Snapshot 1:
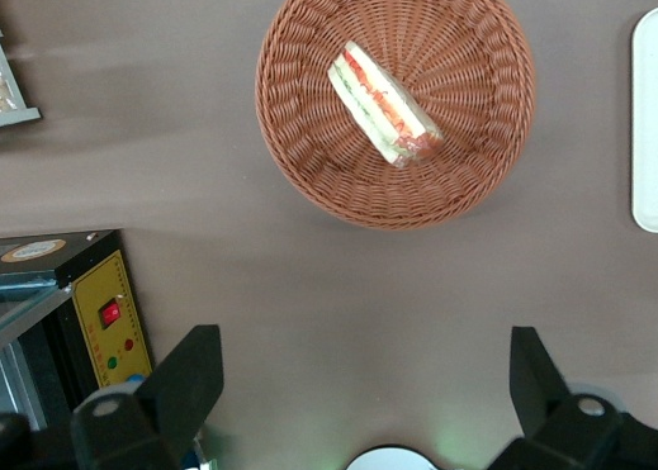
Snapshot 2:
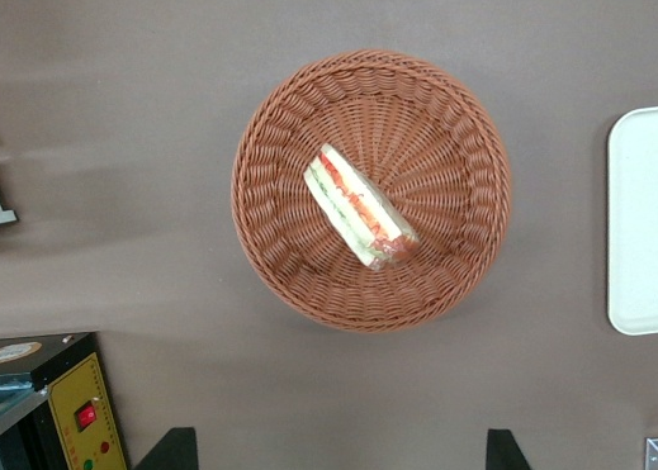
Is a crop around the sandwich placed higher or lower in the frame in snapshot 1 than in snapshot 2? higher
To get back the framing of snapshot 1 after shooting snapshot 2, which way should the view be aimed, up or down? down
